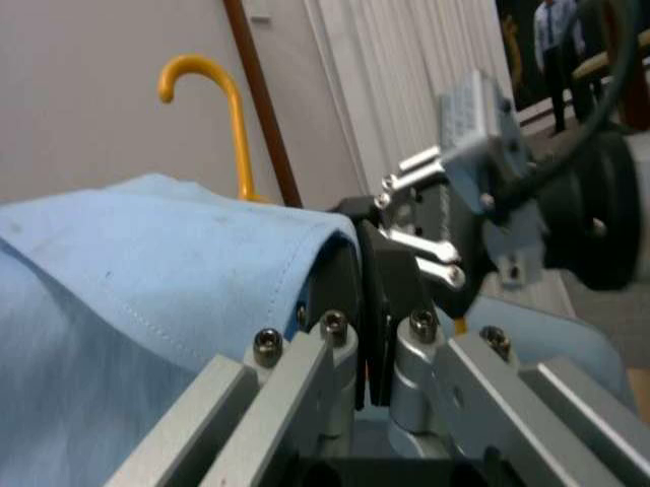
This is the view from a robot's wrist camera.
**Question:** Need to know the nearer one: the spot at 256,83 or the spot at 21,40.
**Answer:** The spot at 21,40

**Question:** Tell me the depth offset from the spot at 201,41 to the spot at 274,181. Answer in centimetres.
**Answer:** 14.3cm

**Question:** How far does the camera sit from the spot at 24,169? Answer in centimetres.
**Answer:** 58.7cm

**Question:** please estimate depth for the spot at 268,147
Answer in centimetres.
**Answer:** 102.3cm

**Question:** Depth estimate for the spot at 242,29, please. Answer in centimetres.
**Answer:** 93.5cm

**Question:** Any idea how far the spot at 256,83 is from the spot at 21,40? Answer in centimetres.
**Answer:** 51.2cm

